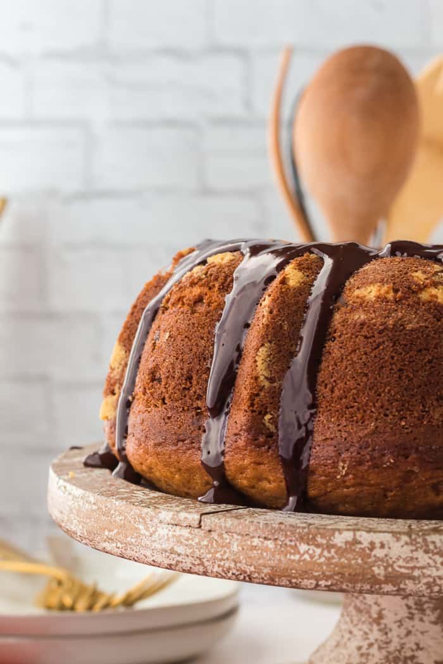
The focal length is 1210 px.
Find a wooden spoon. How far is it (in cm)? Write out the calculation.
Position in the image: (357, 138)
Edge pixels: (345, 240), (366, 47)
Apparent span = √((366 − 345)² + (240 − 47)²) = 194 px
Actual span ≈ 10.5 cm
Distance from the camera = focal length × actual span / apparent span = 1210 × 10.5 / 194 = 65.5 cm
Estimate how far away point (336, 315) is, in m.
0.48
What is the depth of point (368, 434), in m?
0.47
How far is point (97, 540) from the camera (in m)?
0.47
